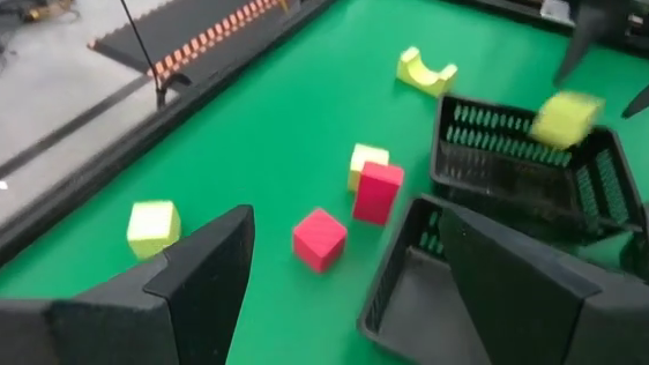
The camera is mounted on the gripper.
Laying a cloth over one half of the frame, left or right, which half leaves the yellow-green cube at pixel <153, 233> covered?
Left
If the yellow-green cube at pixel <153, 233> tows the small red cube-shaped block at pixel <319, 232> behind it, which way is the pair heading in the image, right or left?
Left
